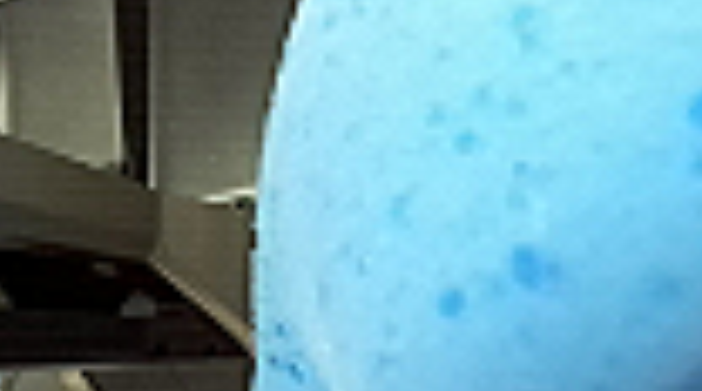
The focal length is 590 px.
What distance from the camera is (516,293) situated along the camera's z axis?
0.062 meters

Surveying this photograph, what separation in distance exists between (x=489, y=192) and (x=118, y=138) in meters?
0.456

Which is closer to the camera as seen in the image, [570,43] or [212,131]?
[570,43]

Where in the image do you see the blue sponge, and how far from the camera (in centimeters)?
(597, 198), 5.7 centimeters

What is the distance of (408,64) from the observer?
0.074 meters

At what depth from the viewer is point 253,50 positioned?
1.544 feet

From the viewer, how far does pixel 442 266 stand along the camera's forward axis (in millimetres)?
68

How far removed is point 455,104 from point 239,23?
0.444m

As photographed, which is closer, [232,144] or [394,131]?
[394,131]

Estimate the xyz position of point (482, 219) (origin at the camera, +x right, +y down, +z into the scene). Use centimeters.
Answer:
(1.4, 0.3, 6.5)

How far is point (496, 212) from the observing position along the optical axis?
0.064m

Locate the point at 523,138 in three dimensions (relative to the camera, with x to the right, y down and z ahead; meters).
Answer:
(0.018, -0.006, 0.062)

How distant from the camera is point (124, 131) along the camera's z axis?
47.5cm

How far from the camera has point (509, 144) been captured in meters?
0.063

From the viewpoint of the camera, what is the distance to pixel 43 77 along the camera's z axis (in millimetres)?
503

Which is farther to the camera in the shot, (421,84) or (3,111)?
(3,111)

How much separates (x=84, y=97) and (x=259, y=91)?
0.502 feet
